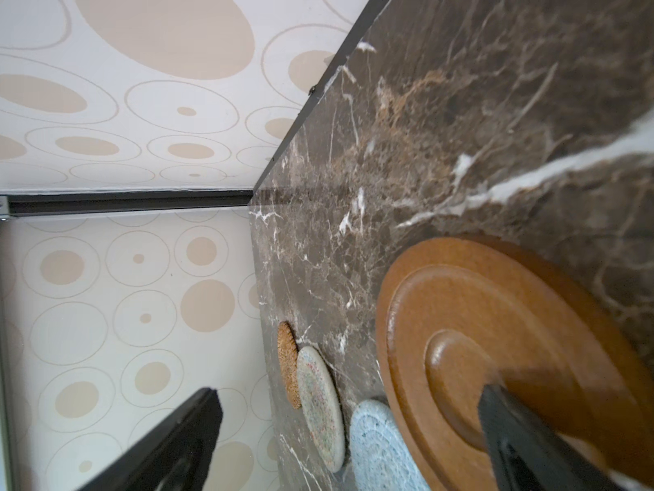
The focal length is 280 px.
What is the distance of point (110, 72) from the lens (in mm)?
245

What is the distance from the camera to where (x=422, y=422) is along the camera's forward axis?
0.418 ft

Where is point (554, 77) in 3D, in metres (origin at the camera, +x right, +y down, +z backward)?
(0.063, -0.044, -0.071)

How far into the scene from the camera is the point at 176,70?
248 mm

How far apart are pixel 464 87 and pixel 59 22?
0.260 m

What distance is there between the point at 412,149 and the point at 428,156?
1.1cm

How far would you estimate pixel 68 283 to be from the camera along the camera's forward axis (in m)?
0.543

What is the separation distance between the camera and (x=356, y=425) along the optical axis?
0.641 ft

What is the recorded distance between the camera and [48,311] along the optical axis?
1.743 feet

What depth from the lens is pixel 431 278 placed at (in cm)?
10.9

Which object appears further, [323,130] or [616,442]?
[323,130]

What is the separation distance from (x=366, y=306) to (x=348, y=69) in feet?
0.462

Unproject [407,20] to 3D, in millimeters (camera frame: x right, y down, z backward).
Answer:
(36, -95, -120)

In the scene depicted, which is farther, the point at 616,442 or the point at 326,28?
the point at 326,28

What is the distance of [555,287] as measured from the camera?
68 mm

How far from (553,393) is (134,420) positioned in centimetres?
70.9

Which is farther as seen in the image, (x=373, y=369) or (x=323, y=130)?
(x=323, y=130)

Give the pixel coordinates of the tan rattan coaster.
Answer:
(287, 365)
